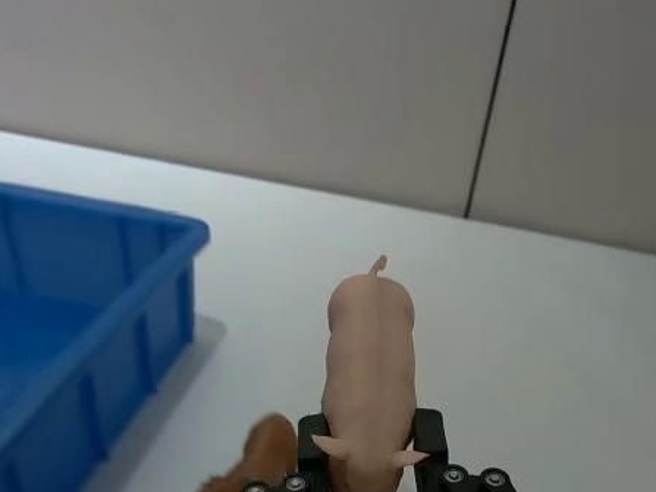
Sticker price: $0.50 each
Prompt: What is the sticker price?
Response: $0.50 each

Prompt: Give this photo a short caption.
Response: Gripper holding a toy pig

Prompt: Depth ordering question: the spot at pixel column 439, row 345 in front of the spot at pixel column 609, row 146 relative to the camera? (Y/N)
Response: Y

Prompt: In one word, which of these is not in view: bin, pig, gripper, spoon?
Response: Spoon

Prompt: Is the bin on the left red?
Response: No, it's blue.

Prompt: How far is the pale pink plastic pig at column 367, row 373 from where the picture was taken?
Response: 6.5 in

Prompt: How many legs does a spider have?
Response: Eight legs

